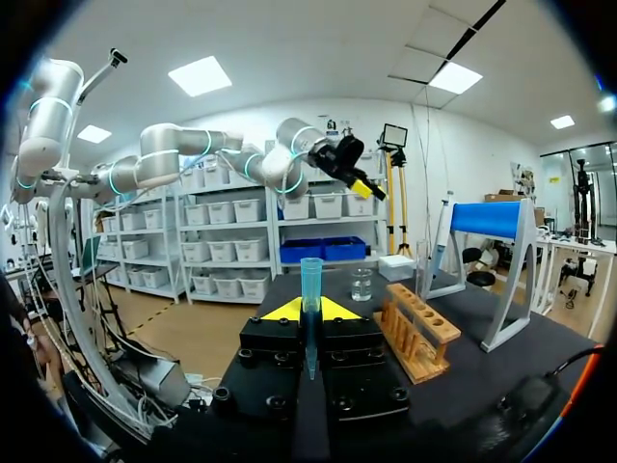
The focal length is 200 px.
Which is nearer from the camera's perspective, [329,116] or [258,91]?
[258,91]

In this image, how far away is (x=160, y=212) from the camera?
2.034 metres

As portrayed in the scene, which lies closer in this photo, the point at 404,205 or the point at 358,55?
the point at 358,55

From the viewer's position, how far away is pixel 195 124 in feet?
8.092

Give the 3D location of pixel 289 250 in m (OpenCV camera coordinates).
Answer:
(-0.221, 0.242, 1.954)

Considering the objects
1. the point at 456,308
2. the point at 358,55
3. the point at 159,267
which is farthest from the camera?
the point at 159,267

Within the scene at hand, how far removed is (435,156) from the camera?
2.469m

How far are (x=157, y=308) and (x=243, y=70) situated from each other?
117.03 inches

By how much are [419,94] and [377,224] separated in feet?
6.487

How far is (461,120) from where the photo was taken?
242.7 cm

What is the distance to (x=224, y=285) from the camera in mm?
2044

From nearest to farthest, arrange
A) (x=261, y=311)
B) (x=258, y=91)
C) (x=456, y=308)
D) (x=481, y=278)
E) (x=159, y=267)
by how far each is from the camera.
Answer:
1. (x=456, y=308)
2. (x=261, y=311)
3. (x=481, y=278)
4. (x=258, y=91)
5. (x=159, y=267)

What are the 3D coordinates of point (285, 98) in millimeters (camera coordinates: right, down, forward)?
(-367, -1740, 2404)

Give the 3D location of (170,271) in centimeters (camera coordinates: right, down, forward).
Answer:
(-175.4, 57.1, 201.5)

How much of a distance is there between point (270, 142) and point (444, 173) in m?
2.450

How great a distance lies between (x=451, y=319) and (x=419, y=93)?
2.936 meters

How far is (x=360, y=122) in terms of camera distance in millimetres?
2454

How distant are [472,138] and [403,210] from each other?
2.186 metres

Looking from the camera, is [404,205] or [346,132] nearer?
[404,205]

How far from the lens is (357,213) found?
1954mm

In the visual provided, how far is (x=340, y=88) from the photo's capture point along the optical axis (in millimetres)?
2193

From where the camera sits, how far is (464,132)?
2440 mm

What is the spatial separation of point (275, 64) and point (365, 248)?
2228 millimetres
